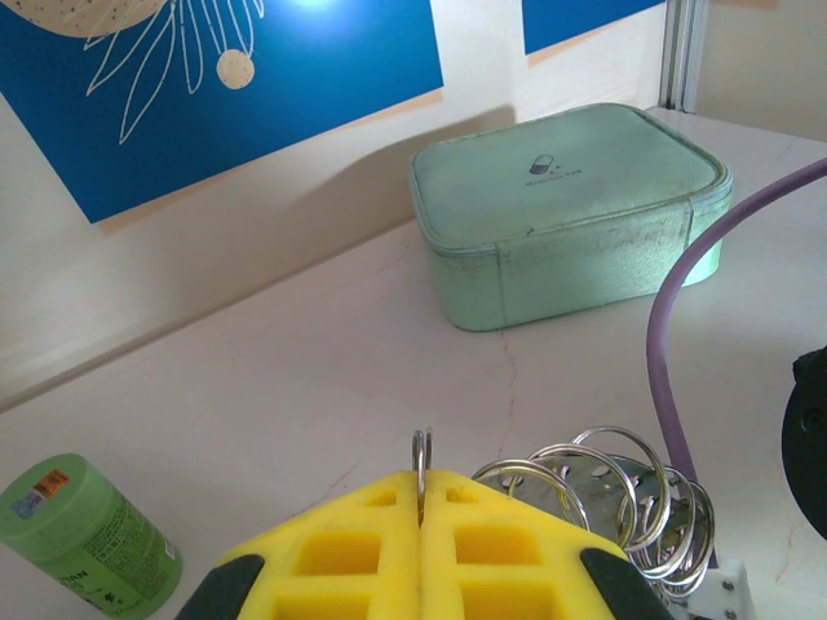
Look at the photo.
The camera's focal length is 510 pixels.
### I need the distance from the fingertips to the mint-green rounded case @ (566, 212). In centimeters, please. Leave out the unit.
35.4

### I need the distance from the fingertips to the green cylinder. In centimeters, please. Leave out the unit.
25.0

